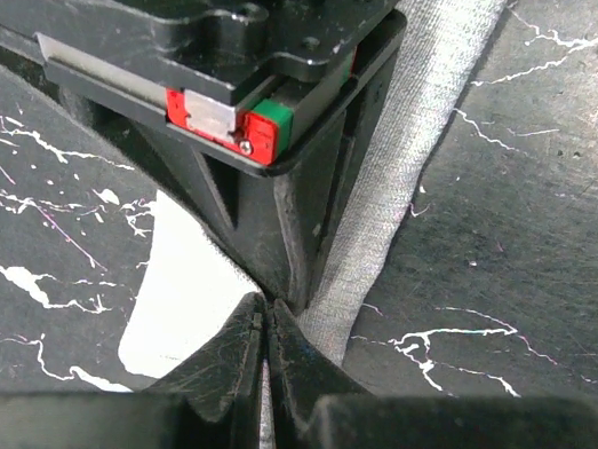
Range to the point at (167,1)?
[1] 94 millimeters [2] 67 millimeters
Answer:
2
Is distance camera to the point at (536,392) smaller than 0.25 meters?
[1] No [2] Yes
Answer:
2
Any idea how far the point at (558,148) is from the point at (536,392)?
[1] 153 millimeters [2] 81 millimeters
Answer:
2
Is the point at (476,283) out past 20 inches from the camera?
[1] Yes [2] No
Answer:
2
